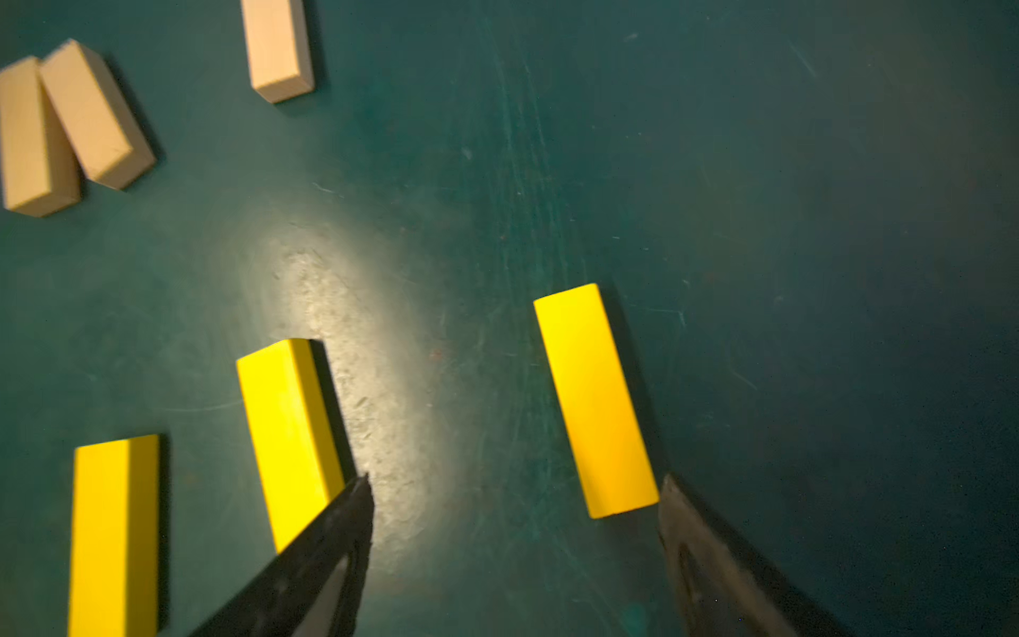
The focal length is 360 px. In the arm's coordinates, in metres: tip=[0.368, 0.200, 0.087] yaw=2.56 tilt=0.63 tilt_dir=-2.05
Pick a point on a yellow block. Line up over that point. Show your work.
Yellow block: at (610, 454)
Going straight down, the gripper lands at: (521, 448)
Error right in the picture ≈ 0.039 m
Error up in the picture ≈ 0.001 m
Picture right, in the arm's axes = (cos(yaw), sin(yaw)) = (cos(2.56), sin(2.56)) = (-0.836, 0.549)
Picture up, in the arm's axes = (-sin(yaw), cos(yaw)) = (-0.549, -0.836)
Move = error right × picture right + error up × picture up = 0.039 × (-0.836, 0.549) + 0.001 × (-0.549, -0.836) = (-0.033, 0.021) m
New position = tip + move = (0.368, 0.200) + (-0.033, 0.021) = (0.335, 0.221) m
Distance to move = √((-0.033)² + 0.021²) = 0.039 m
Lined up already (within 0.02 m)? 0.039 ≥ 0.02, so no
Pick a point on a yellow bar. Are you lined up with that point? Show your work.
Yellow bar: at (114, 534)
Going straight down, the gripper lands at: (521, 448)
Error right in the picture ≈ -0.199 m
Error up in the picture ≈ -0.042 m
Picture right, in the arm's axes = (cos(yaw), sin(yaw)) = (cos(2.56), sin(2.56)) = (-0.836, 0.549)
Picture up, in the arm's axes = (-sin(yaw), cos(yaw)) = (-0.549, -0.836)
Move = error right × picture right + error up × picture up = -0.199 × (-0.836, 0.549) + (-0.042) × (-0.549, -0.836) = (0.189, -0.074) m
New position = tip + move = (0.368, 0.200) + (0.189, -0.074) = (0.557, 0.126) m
Distance to move = √(0.189² + (-0.074)²) = 0.203 m
Lined up (within 0.02 m)? 0.203 ≥ 0.02, so no
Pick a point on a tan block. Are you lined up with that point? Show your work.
Tan block: at (104, 134)
Going straight down, the gripper lands at: (521, 448)
Error right in the picture ≈ -0.245 m
Error up in the picture ≈ 0.158 m
Picture right, in the arm's axes = (cos(yaw), sin(yaw)) = (cos(2.56), sin(2.56)) = (-0.836, 0.549)
Picture up, in the arm's axes = (-sin(yaw), cos(yaw)) = (-0.549, -0.836)
Move = error right × picture right + error up × picture up = -0.245 × (-0.836, 0.549) + 0.158 × (-0.549, -0.836) = (0.118, -0.267) m
New position = tip + move = (0.368, 0.200) + (0.118, -0.267) = (0.486, -0.067) m
Distance to move = √(0.118² + (-0.267)²) = 0.292 m
Lined up (within 0.02 m)? 0.292 ≥ 0.02, so no
